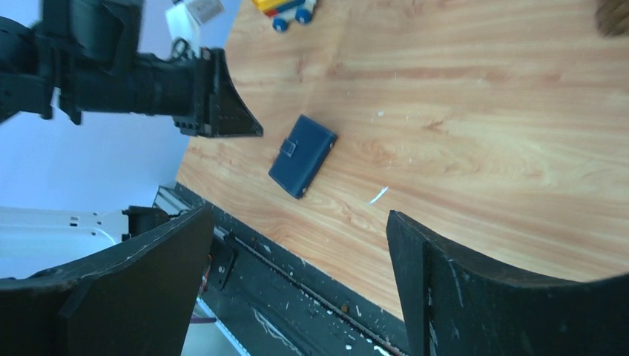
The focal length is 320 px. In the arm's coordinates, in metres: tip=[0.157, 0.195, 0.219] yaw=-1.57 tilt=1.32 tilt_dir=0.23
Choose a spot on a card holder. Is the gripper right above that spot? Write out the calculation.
Card holder: pixel (308, 142)
Where the gripper would land: (455, 254)
Gap right in the image ≈ -0.169 m
Gap up in the image ≈ 0.165 m
Image right, in the arm's axes = (cos(yaw), sin(yaw)) = (cos(-1.57), sin(-1.57)) = (0.001, -1.000)
Image up, in the arm's axes = (-sin(yaw), cos(yaw)) = (1.000, 0.001)
Move = gap right × image right + gap up × image up = -0.169 × (0.001, -1.000) + 0.165 × (1.000, 0.001) = (0.165, 0.169) m
New position = tip + move = (0.157, 0.195) + (0.165, 0.169) = (0.322, 0.364) m
Length of the move = √(0.165² + 0.169²) = 0.236 m
Lined up (within 0.02 m)? 0.236 ≥ 0.02, so no
